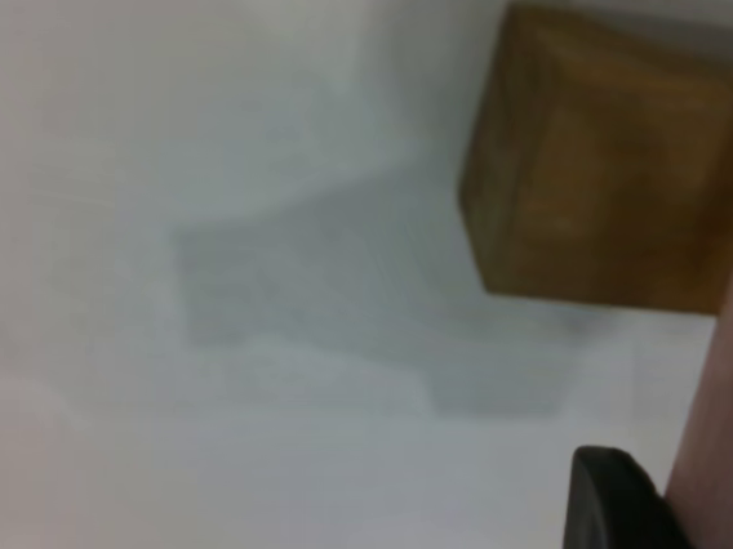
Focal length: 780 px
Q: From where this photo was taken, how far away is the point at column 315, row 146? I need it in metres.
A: Roughly 0.127 m
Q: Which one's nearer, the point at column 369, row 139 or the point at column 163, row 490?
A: The point at column 369, row 139
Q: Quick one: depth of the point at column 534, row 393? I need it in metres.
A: Roughly 0.158 m
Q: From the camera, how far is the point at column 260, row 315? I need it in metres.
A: Roughly 0.145 m
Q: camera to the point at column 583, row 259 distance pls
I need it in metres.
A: Roughly 0.104 m
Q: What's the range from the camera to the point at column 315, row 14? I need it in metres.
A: Roughly 0.116 m
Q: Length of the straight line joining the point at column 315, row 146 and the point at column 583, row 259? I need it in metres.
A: Roughly 0.048 m
